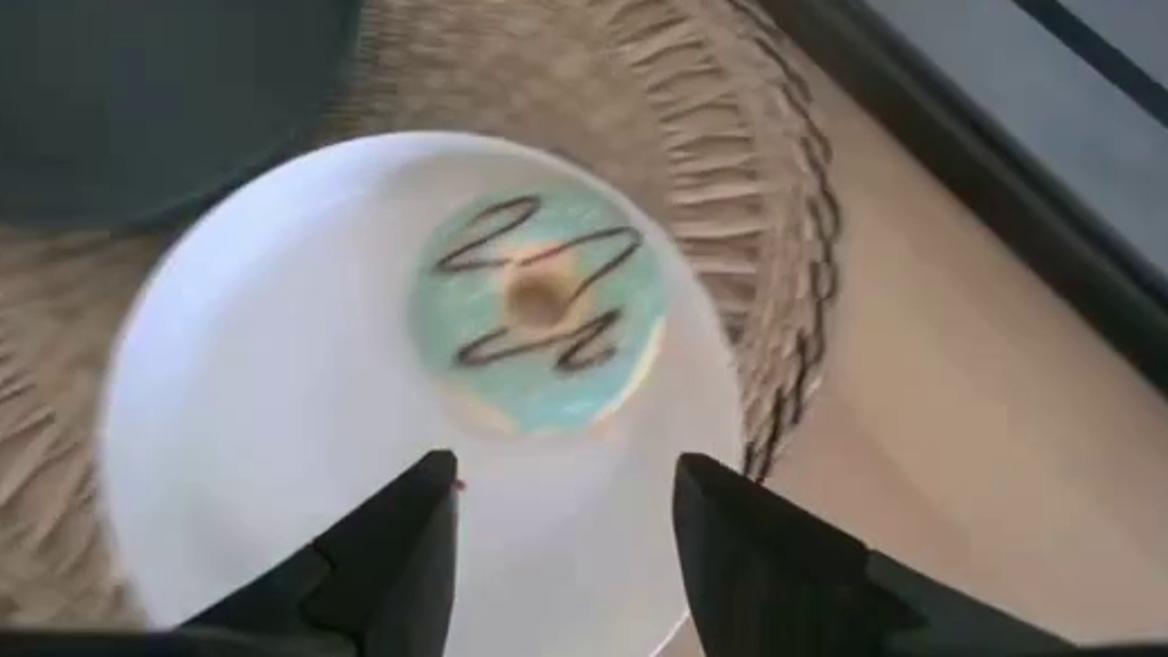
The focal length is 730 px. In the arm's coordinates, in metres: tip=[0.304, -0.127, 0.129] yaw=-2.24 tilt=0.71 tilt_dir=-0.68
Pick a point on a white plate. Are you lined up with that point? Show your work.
White plate: at (236, 445)
Going straight down, the gripper lands at: (534, 578)
Gap right in the picture ≈ -0.097 m
Gap up in the picture ≈ 0.041 m
Picture right, in the arm's axes = (cos(yaw), sin(yaw)) = (cos(-2.24), sin(-2.24)) = (-0.620, -0.784)
Picture up, in the arm's axes = (-sin(yaw), cos(yaw)) = (0.784, -0.620)
Move = gap right × picture right + gap up × picture up = -0.097 × (-0.620, -0.784) + 0.041 × (0.784, -0.620) = (0.092, 0.051) m
Target = tip + move = (0.304, -0.127) + (0.092, 0.051) = (0.396, -0.076) m
Distance to move = √(0.092² + 0.051²) = 0.105 m
Lined up (within 0.02 m)? 0.105 ≥ 0.02, so no
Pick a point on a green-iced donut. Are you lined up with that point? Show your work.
Green-iced donut: at (541, 308)
Going straight down, the gripper lands at: (534, 578)
Gap right in the picture ≈ 0.002 m
Gap up in the picture ≈ 0.080 m
Picture right, in the arm's axes = (cos(yaw), sin(yaw)) = (cos(-2.24), sin(-2.24)) = (-0.620, -0.784)
Picture up, in the arm's axes = (-sin(yaw), cos(yaw)) = (0.784, -0.620)
Move = gap right × picture right + gap up × picture up = 0.002 × (-0.620, -0.784) + 0.080 × (0.784, -0.620) = (0.061, -0.051) m
Target = tip + move = (0.304, -0.127) + (0.061, -0.051) = (0.365, -0.178) m
Distance to move = √(0.061² + (-0.051)²) = 0.080 m
Lined up (within 0.02 m)? 0.080 ≥ 0.02, so no
